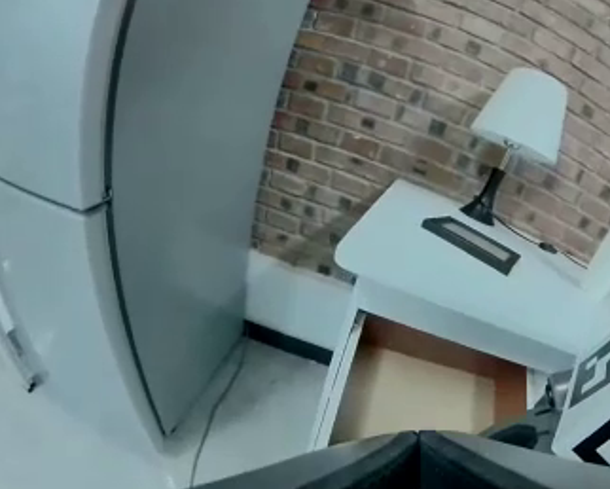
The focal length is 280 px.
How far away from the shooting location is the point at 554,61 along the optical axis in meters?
0.540

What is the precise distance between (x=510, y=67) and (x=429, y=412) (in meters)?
0.873

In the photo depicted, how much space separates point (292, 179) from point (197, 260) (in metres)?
0.379

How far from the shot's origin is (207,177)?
2.157 feet

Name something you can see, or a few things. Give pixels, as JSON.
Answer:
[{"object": "tall grey cabinet", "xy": [122, 139]}]

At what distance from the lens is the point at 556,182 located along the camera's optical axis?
0.630 m

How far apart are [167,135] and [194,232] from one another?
23.5cm

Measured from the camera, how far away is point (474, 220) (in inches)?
23.69

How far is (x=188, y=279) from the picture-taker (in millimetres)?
706

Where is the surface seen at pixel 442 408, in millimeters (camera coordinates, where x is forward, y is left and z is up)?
(382, -213, -271)

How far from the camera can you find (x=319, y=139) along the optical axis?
0.857m

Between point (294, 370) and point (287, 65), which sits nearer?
point (287, 65)

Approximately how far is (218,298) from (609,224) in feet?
4.153

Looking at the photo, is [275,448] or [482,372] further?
[275,448]

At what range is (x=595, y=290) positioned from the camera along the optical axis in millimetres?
346

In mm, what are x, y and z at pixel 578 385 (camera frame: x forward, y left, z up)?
(92, -141, -73)

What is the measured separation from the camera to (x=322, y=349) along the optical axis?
3.506 ft

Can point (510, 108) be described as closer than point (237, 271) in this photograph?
Yes
